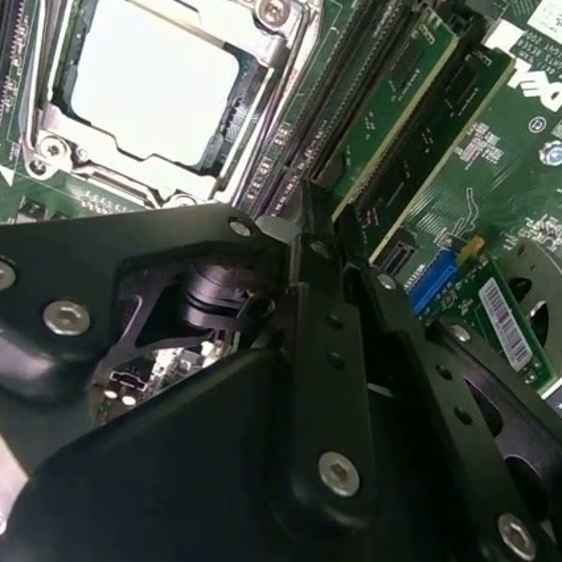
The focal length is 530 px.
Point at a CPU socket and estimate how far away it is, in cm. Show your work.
Pixel: (173, 50)
Opposite edges: (36, 47), (294, 90)
Span in the image = sqrt((294 - 36)**2 + (90 - 47)**2) = 262 px
True span ~ 7.8 cm
Depth = focal length * true span / span in the image = 530 * 7.8 / 262 = 15.8 cm
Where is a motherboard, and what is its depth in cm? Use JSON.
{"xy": [483, 86], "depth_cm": 13.0}
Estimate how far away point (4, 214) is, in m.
0.191
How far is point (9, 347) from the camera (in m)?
0.065
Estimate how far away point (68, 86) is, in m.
0.159
